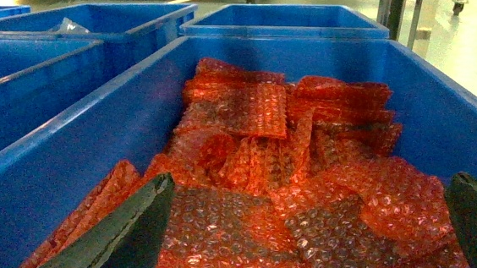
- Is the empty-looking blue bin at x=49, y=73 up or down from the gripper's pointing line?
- down
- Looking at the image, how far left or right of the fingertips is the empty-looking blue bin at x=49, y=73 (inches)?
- left: 11.6 inches
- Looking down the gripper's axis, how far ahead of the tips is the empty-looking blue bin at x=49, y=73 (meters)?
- approx. 0.302 meters
